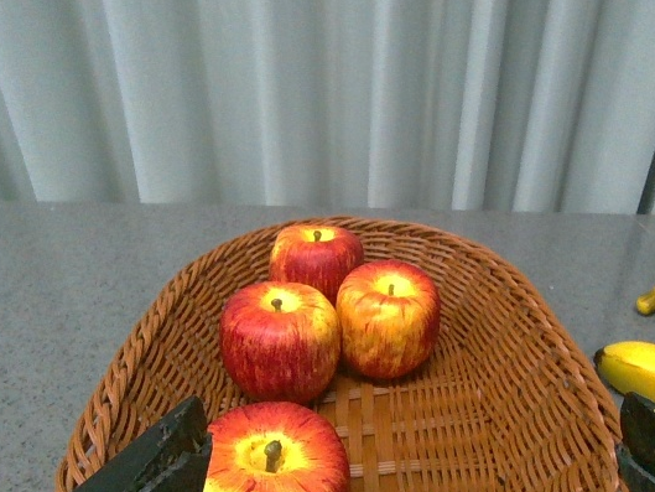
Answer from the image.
Give me the range from the camera to the wicker basket at 509,403. Report lengths in mm. Tell me briefly.
Approximately 278 mm.
Must the end effector translate rightward to align with the wicker basket at 509,403?
Yes
